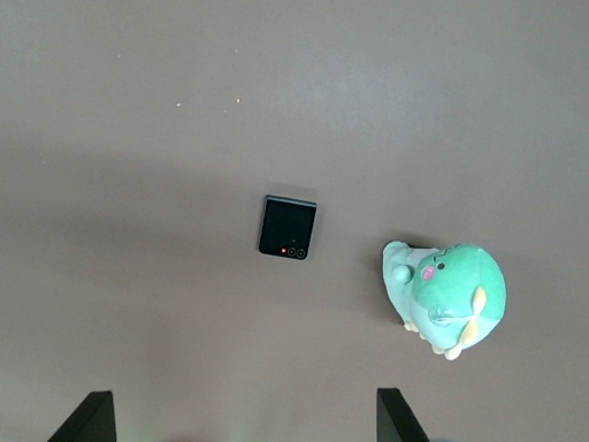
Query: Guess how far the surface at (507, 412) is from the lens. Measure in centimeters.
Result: roughly 71.8 centimetres
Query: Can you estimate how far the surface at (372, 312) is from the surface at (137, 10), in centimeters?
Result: roughly 53.1 centimetres
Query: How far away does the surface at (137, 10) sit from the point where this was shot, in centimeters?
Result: roughly 57.5 centimetres
